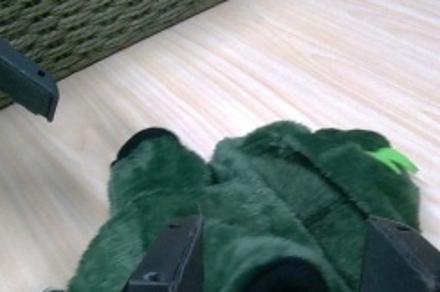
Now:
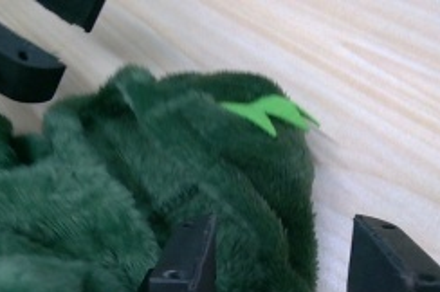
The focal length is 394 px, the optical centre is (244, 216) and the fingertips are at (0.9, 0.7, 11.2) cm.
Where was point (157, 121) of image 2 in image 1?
[331, 160]
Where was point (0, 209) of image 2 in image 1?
[211, 212]
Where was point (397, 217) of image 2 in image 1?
out of view
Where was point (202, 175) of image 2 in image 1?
[361, 195]
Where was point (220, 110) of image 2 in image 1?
[367, 155]
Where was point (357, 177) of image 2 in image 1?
out of view
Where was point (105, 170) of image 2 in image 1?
[276, 190]
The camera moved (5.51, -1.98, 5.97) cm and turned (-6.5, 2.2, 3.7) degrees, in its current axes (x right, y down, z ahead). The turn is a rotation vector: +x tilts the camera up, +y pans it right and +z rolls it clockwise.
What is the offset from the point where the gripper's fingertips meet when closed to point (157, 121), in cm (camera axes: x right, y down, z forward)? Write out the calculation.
In image 1: (331, 160)
Lens distortion: small
Without the rotation = (331, 160) rotated by (6.5, -2.2, -3.7) degrees = (312, 109)
Shift in x = 312 − 157 = 155 px
Pixels from centre = 312 − 244 = 68 px
Depth = (focal length × move right − pixels from centre × move ahead) ÷ shift = (394 × 5.51 − 68 × 5.97) ÷ 155 = (2170.94 − 405.96) ÷ 155 = 1764.98 ÷ 155 = 11.4 cm
Right of the camera = (x − centre x) × depth ÷ focal length = (157 − 244) × 11.4 ÷ 394 = -2.5 cm
Down from the camera = (y − centre y) × depth ÷ focal length = (121 − 216) × 11.4 ÷ 394 = -2.7 cm
Offset = (right, down, depth) − fingertips = (-2.5, -2.7, 11.4) − (0.9, 0.7, 11.2) = (-3.4, -3.4, 0.2) cm
Between the fingers? no
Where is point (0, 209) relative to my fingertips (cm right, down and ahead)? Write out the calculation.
In image 1: (211, 212)
Lens distortion: small
Without the rotation = (211, 212) rotated by (6.5, -2.2, -3.7) degrees = (194, 170)
Shift in x = 194 − 0 = 194 px
Pixels from centre = 194 − 244 = -50 px
Depth = (focal length × move right − pixels from centre × move ahead) ÷ shift = (394 × 5.51 − (-50) × 5.97) ÷ 194 = (2170.94 − (-298.5)) ÷ 194 = 2469.44 ÷ 194 = 12.7 cm
Right of the camera = (x − centre x) × depth ÷ focal length = (0 − 244) × 12.7 ÷ 394 = -7.9 cm
Down from the camera = (y − centre y) × depth ÷ focal length = (209 − 216) × 12.7 ÷ 394 = -0.2 cm
Offset = (right, down, depth) − fingertips = (-7.9, -0.2, 12.7) − (0.9, 0.7, 11.2) = (-8.8, -0.9, 1.5) cm
Between the fingers? no
